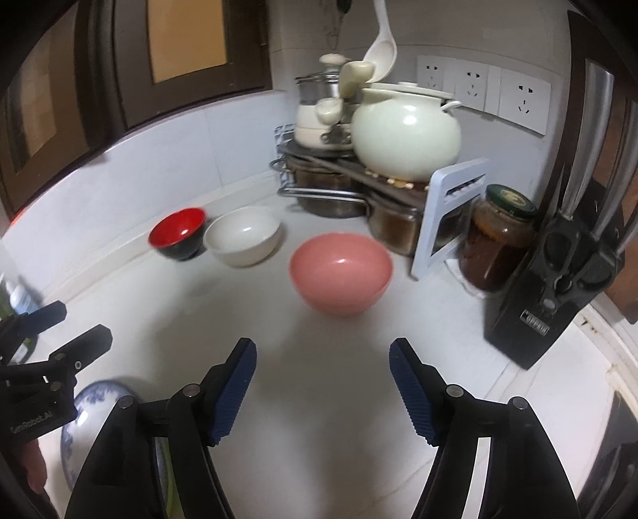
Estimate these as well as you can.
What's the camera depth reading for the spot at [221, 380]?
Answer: 7.9 centimeters
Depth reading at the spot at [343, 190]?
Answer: 39.0 centimeters
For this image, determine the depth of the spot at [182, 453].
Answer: 4.5 centimeters
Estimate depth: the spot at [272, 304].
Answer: 30.6 centimeters
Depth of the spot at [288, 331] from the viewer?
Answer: 27.6 centimeters
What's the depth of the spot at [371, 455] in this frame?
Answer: 17.2 centimeters
